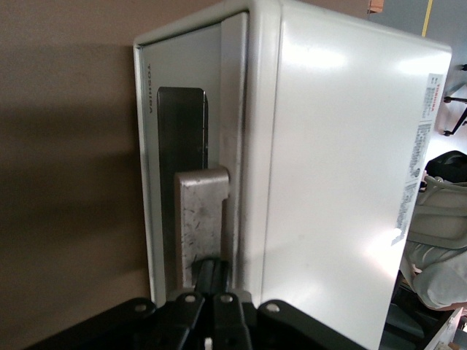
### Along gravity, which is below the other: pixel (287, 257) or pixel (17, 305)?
Pixel (17, 305).

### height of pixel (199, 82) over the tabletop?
Roughly 15.2 cm.

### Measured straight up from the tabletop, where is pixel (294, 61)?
Roughly 20.8 cm.

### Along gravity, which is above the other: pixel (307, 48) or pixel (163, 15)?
Pixel (307, 48).

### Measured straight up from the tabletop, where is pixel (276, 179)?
Roughly 20.7 cm.

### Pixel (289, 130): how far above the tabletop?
Roughly 20.7 cm.

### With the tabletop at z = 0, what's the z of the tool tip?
Roughly 19.4 cm.

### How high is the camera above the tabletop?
Roughly 30.7 cm.

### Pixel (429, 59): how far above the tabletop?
Roughly 20.8 cm.

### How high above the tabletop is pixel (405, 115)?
Roughly 20.8 cm.

